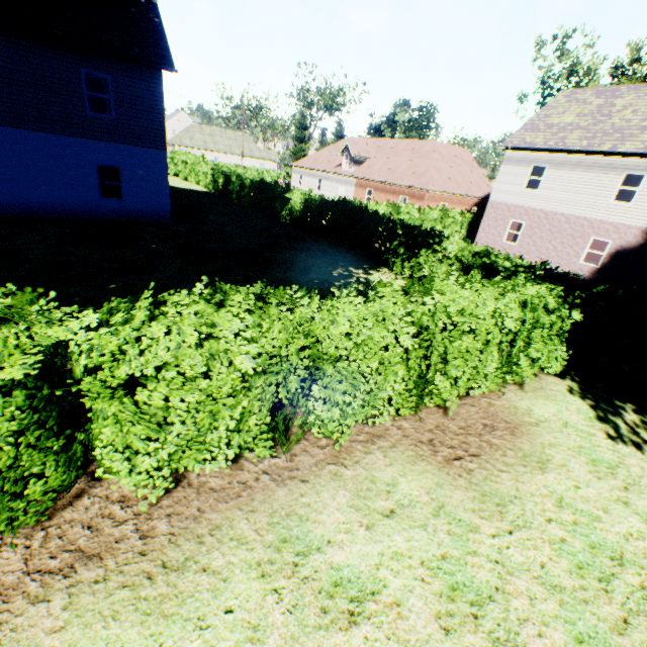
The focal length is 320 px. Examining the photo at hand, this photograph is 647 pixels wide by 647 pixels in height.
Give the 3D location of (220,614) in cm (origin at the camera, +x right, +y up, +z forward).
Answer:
(-98, -278, 309)

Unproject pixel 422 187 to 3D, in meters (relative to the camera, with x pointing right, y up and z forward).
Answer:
(8.64, 11.91, 28.34)

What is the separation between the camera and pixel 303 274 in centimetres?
1291

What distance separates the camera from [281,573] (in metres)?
3.47

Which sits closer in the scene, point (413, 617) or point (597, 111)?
point (413, 617)

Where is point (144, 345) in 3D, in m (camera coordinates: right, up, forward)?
(-1.80, -0.22, 3.24)

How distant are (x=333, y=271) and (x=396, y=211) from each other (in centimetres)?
1116

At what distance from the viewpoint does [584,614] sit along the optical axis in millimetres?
3545

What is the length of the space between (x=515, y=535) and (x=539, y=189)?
2335cm

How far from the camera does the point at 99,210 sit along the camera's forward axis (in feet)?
51.5

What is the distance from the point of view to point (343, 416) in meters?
5.43

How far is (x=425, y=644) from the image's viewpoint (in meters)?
3.11

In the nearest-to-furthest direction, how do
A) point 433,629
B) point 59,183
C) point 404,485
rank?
point 433,629 → point 404,485 → point 59,183

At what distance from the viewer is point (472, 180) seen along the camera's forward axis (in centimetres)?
3272

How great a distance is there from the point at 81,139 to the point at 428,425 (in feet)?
59.3

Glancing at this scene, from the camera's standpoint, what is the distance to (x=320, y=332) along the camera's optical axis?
13.7 feet

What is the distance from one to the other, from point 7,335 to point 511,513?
258 inches

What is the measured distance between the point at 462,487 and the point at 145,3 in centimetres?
2341

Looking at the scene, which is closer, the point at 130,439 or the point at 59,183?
the point at 130,439

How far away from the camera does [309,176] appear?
43000mm

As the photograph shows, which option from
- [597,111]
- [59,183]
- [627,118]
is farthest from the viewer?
[597,111]

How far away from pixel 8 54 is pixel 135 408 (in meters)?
17.4
